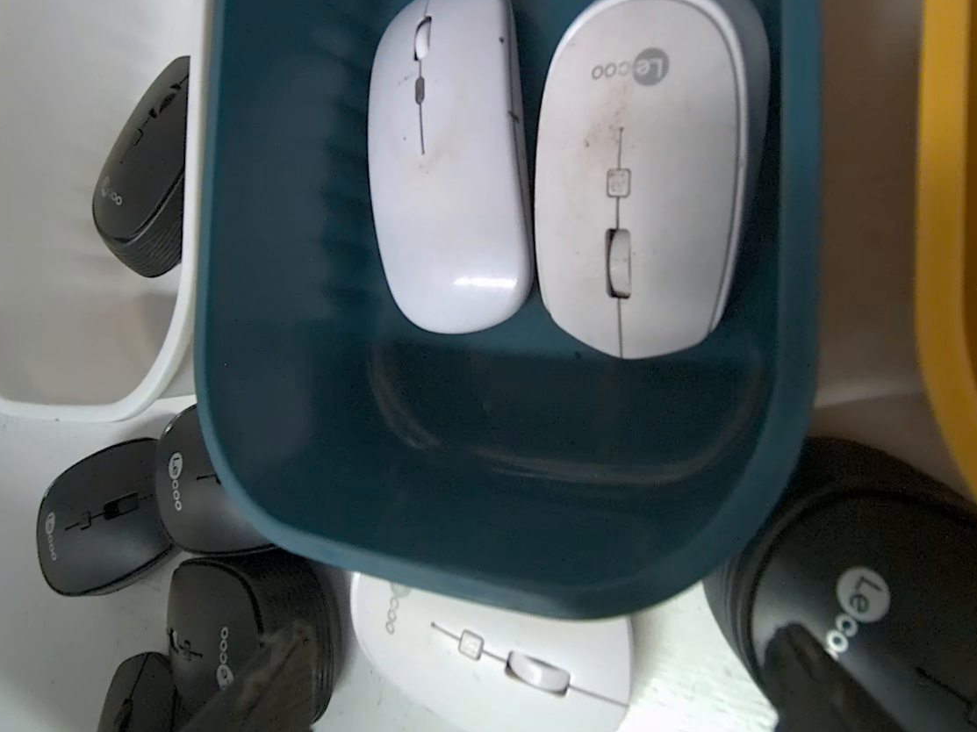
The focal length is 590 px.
> To carry something from the black mouse at 105,542 over to the white mouse at 445,130, which direction in the camera image does the arm travel, right or left?
(A) left (B) right
B
> Shove the stray mouse at 656,96 away from the black mouse at 105,542: does it go right or left in this picture?
(A) right (B) left
A
> With a barrier placed midway between the white mouse at 445,130 and the stray mouse at 656,96, which side of it in the image, left or right, would the arm reach to grab the white mouse at 445,130?
(A) right (B) left
B
